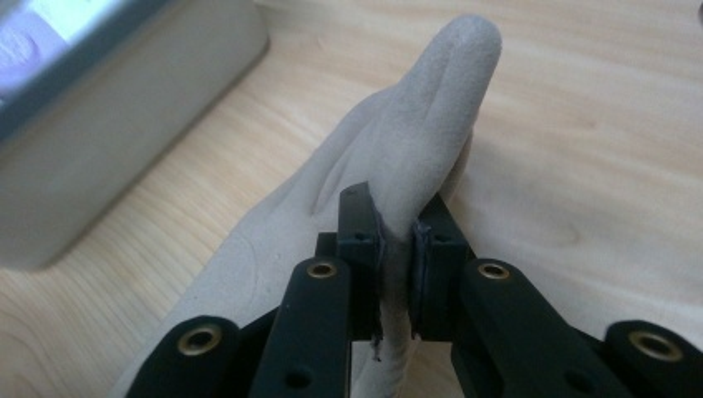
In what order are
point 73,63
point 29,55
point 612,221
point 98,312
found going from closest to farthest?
point 612,221 < point 73,63 < point 98,312 < point 29,55

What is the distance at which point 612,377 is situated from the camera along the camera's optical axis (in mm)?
47

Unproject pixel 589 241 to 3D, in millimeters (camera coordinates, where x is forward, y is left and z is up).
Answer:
(158, -106, -18)

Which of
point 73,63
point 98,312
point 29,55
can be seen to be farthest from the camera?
point 29,55

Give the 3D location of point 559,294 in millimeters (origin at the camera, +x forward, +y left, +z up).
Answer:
(151, -89, -40)

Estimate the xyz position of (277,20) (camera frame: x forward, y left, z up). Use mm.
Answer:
(307, 62, 153)

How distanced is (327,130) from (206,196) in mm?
88

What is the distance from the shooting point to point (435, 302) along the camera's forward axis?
0.079 m

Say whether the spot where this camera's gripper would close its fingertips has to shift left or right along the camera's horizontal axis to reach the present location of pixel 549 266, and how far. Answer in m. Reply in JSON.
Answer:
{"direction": "right", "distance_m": 0.079}

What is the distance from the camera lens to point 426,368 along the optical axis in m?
0.150

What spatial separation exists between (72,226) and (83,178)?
3.5 centimetres

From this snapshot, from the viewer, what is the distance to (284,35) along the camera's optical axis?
0.294m

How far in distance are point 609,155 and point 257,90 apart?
225 mm

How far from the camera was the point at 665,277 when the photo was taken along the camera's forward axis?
0.473 feet

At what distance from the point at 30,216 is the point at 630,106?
339 mm

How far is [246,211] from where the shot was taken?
0.709 feet

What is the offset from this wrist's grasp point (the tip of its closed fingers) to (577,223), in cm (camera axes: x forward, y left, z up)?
(5.1, -9.5, -0.2)

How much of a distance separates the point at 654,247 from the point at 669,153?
0.166ft

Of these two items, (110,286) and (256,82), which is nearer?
(110,286)

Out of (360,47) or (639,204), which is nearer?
(639,204)

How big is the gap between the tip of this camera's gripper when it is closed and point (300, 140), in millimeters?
135

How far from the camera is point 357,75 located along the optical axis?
24.8 centimetres

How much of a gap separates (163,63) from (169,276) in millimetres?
131

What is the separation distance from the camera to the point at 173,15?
0.214 m

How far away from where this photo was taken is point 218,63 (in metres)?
0.255

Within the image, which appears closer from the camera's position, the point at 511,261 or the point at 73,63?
the point at 511,261

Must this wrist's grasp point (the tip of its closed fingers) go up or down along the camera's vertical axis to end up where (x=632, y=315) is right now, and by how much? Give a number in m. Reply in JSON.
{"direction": "down", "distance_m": 0.038}
